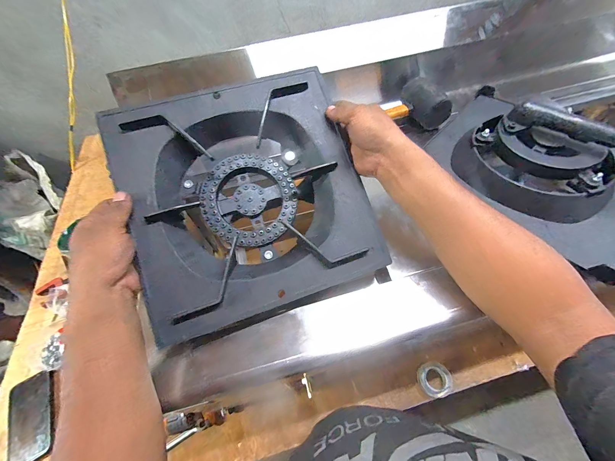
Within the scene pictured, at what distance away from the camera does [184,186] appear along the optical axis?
35.7cm

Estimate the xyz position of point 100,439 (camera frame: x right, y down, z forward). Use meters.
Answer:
(-0.186, 0.188, 0.238)

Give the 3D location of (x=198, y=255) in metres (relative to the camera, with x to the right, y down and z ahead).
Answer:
(-0.139, 0.032, 0.339)

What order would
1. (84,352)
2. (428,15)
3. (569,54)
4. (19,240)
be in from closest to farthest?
(84,352) → (428,15) → (569,54) → (19,240)

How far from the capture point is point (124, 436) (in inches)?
9.85

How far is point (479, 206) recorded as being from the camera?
0.29 m

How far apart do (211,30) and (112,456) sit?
1.15 metres

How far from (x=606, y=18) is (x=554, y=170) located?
72.7cm

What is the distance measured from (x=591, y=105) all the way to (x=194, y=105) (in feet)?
3.09

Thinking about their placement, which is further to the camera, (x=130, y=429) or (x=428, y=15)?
(x=428, y=15)

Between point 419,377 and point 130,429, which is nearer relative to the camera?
point 130,429

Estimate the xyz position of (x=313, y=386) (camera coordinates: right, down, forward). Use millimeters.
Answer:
(12, 317, 538)

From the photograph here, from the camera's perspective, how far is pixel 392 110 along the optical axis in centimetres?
50.8

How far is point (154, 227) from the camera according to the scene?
1.037ft

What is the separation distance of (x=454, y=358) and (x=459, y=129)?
18.69 inches

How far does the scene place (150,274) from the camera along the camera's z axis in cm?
30.7

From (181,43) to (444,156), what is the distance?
985mm

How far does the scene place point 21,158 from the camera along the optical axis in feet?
3.49

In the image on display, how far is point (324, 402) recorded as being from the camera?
0.53 meters

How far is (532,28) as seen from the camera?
1.643 ft

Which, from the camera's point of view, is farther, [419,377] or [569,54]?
[569,54]

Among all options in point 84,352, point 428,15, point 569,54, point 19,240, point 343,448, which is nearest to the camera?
point 84,352

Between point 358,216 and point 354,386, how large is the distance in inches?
15.52
